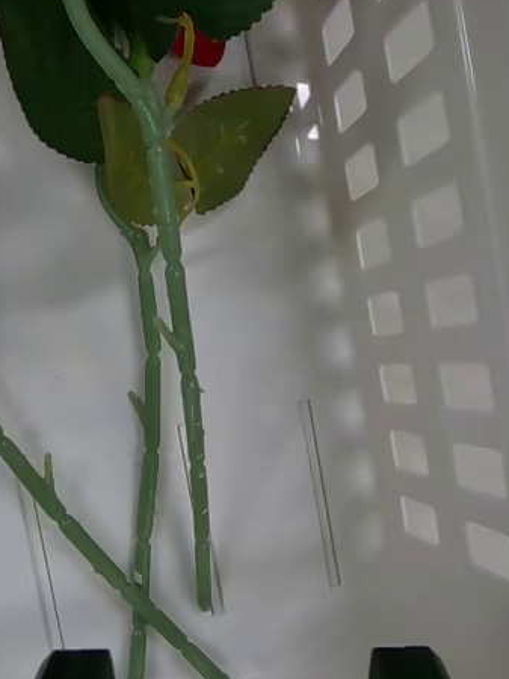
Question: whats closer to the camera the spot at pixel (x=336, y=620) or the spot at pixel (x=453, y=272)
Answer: the spot at pixel (x=453, y=272)

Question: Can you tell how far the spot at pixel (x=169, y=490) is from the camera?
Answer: about 21.6 cm

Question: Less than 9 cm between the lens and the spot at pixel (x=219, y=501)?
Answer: no

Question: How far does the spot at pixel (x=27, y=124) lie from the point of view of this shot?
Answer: about 21.3 cm

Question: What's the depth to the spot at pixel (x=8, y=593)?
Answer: about 20.3 cm

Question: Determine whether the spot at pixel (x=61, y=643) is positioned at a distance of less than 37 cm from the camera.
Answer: yes

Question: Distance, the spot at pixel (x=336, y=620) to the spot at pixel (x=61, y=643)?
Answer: about 10.4 cm

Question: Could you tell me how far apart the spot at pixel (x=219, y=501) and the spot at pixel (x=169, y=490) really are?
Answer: about 1.9 cm

